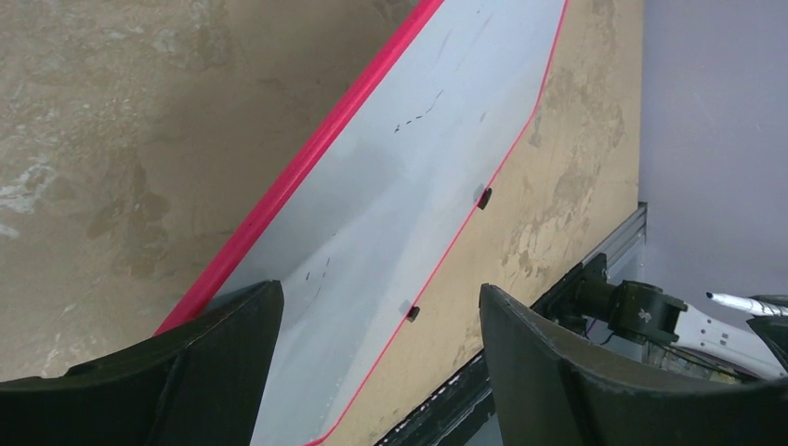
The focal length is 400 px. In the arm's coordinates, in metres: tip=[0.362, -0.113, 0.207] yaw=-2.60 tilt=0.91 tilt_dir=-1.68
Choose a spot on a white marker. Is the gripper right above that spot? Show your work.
White marker: at (759, 308)
Spot straight below the gripper: (324, 268)
Offset right in the image ~ 0.273 m
Offset up in the image ~ -0.050 m
Image right, in the arm's axes = (cos(yaw), sin(yaw)) = (cos(-2.60), sin(-2.60)) = (-0.857, -0.516)
Image up, in the arm's axes = (-sin(yaw), cos(yaw)) = (0.516, -0.857)
Move = offset right * image right + offset up * image up = 0.273 * (-0.857, -0.516) + (-0.050) * (0.516, -0.857) = (-0.260, -0.098) m
New position = tip + move = (0.362, -0.113) + (-0.260, -0.098) = (0.102, -0.211) m
Length of the move = sqrt((-0.260)**2 + (-0.098)**2) = 0.278 m
Lined up (within 0.02 m)? 0.278 >= 0.02, so no
